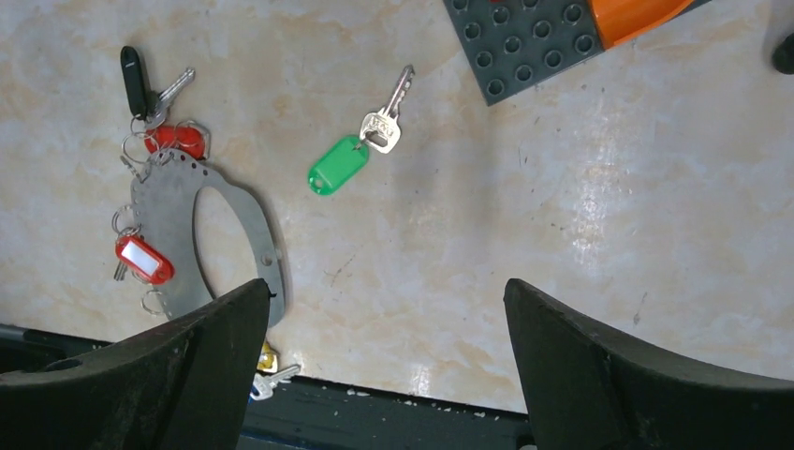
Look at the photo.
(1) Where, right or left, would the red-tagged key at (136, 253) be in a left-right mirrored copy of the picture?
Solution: right
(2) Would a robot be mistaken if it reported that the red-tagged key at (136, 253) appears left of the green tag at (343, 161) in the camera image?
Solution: no
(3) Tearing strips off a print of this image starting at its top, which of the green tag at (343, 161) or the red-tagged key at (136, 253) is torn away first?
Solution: the green tag
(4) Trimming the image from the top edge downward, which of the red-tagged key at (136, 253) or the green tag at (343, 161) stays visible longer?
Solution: the red-tagged key
